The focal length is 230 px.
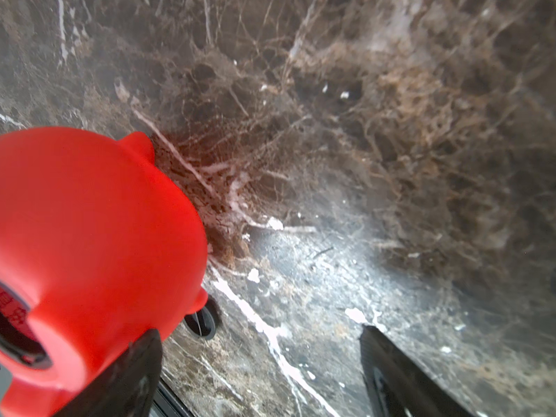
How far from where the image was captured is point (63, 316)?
0.074 metres

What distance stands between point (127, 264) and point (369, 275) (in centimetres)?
11.2

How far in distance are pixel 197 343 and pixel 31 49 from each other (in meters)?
0.277

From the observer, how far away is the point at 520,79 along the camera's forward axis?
3.33 inches

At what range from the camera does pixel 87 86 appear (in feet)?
0.553

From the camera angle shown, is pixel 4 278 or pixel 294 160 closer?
pixel 4 278

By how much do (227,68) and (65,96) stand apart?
164 millimetres

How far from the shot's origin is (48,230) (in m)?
0.077

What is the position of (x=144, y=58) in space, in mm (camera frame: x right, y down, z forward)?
(-84, -88, 141)

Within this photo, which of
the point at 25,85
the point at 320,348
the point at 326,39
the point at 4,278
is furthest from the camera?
the point at 25,85

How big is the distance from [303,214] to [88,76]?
188 millimetres

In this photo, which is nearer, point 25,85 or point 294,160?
point 294,160

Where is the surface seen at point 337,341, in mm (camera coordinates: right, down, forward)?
(34, 73, 141)

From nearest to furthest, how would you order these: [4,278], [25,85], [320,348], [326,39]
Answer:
[4,278] < [326,39] < [320,348] < [25,85]

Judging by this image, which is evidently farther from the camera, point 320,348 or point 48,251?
point 320,348

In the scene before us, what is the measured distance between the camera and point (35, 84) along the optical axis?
0.194 m

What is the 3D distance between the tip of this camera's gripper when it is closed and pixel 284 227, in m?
0.057

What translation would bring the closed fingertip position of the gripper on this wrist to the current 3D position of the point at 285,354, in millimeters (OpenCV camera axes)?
(12, 43, 65)

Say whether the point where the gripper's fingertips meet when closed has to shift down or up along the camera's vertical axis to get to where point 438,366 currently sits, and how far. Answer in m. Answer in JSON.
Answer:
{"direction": "down", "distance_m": 0.022}

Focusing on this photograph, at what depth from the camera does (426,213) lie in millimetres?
106

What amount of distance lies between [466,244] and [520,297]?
27mm

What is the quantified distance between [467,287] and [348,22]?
0.116m

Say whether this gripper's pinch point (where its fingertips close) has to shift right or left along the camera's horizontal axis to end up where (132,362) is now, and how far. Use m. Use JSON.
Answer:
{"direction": "left", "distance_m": 0.040}

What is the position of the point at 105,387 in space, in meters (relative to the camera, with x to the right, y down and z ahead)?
(-0.048, 0.047, 0.062)

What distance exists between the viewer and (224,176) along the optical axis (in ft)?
0.462

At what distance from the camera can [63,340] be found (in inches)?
2.86

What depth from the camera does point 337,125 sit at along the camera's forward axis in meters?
0.110
